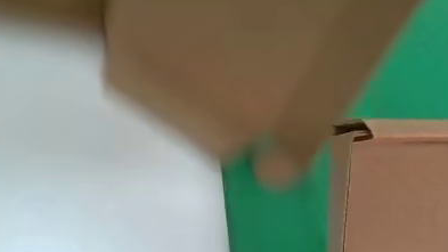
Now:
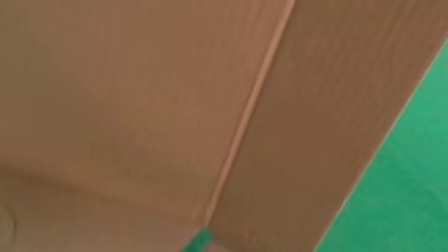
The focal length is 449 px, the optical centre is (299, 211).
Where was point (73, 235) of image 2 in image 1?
[209, 125]
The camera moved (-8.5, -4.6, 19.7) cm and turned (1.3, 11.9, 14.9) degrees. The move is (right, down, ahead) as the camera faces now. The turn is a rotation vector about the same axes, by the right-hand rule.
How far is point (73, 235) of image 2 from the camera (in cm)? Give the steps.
In image 1: (209, 125)
Lens distortion: small
With the camera's turn undone = (209, 125) rotated by (-1.3, -11.9, -14.9) degrees = (88, 170)
Parallax in y = 170 - 235 = -65 px
Pixels from centre = 170 - 211 = -41 px
Depth = (focal length * move down - pixels from centre * move ahead) / parallax = (449 * (-4.6) - (-41) * 19.7) / (-65) = (-2065.4 - (-807.7)) / (-65) = -1257.7 / (-65) = 19.3 cm
